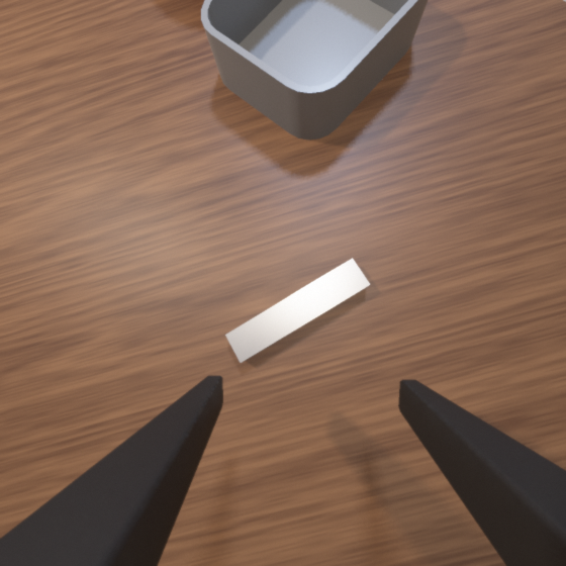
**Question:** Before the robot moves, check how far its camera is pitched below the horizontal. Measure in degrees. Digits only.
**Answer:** 79

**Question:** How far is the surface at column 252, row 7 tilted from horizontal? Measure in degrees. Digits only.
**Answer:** 90

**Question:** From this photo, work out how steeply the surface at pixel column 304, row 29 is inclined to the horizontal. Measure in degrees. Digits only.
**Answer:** 0

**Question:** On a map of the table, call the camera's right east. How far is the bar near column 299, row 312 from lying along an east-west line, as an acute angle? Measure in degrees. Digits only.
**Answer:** 31

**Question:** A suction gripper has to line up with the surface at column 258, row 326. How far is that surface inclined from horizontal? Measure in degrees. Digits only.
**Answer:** 0

